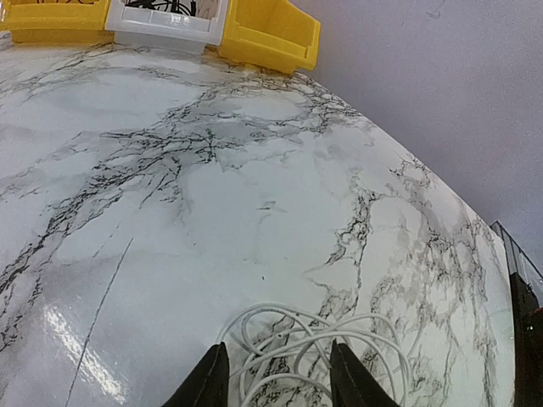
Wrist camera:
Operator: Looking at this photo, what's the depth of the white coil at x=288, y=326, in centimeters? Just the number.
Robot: 12.8
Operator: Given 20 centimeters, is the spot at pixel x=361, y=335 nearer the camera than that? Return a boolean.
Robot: True
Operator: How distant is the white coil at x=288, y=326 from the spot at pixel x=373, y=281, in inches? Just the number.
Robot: 2.7
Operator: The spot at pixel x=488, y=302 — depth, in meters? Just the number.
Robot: 0.210
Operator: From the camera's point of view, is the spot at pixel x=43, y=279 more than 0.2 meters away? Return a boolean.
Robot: False
